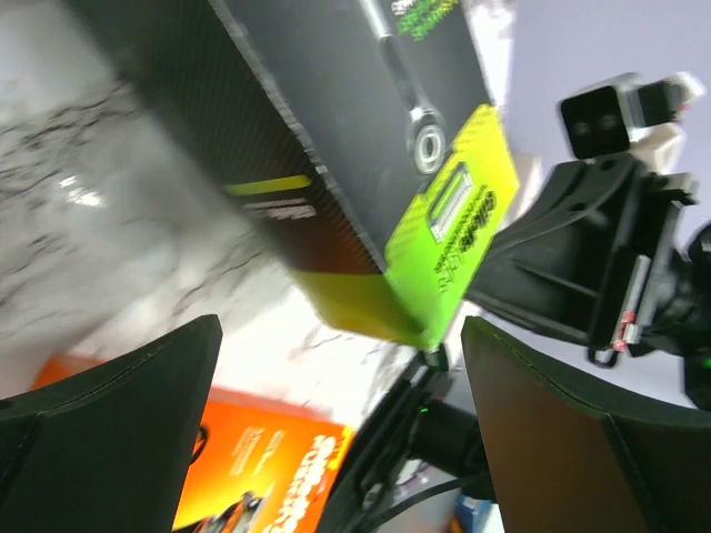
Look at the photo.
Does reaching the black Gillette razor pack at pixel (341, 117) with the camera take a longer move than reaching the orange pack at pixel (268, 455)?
No
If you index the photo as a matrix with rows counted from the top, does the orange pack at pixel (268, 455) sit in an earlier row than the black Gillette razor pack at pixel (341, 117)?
No
